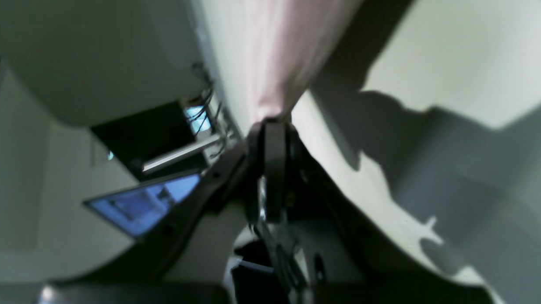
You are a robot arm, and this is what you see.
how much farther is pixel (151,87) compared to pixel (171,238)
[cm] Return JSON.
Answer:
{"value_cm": 56.7}
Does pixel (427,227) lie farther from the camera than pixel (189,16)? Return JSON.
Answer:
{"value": false}
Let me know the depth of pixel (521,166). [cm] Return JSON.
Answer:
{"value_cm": 6.0}
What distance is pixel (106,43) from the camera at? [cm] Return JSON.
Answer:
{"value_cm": 53.8}
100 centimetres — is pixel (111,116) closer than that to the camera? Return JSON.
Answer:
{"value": true}
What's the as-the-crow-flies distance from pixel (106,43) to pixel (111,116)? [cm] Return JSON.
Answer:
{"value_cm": 19.5}
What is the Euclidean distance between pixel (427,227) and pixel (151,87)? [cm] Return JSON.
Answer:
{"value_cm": 68.1}
